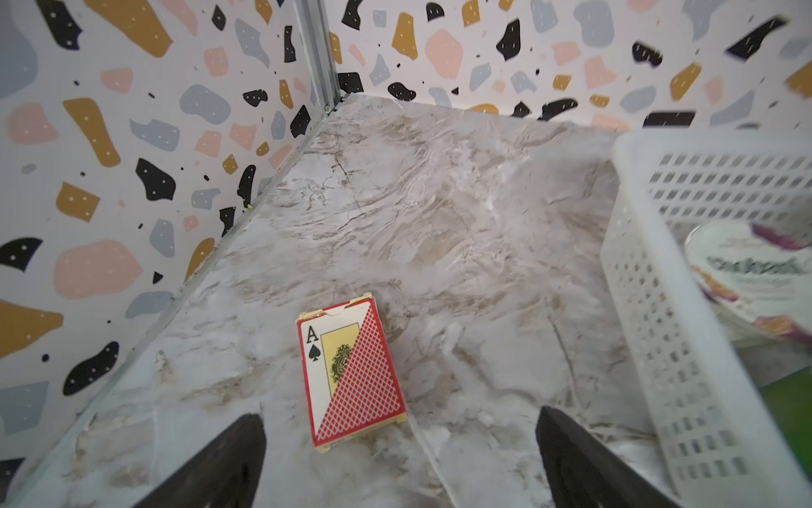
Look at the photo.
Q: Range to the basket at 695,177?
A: 23.3 centimetres
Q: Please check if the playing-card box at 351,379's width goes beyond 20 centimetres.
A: no
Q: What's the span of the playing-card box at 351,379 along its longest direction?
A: 9.1 centimetres
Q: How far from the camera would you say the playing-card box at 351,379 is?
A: 20.5 centimetres
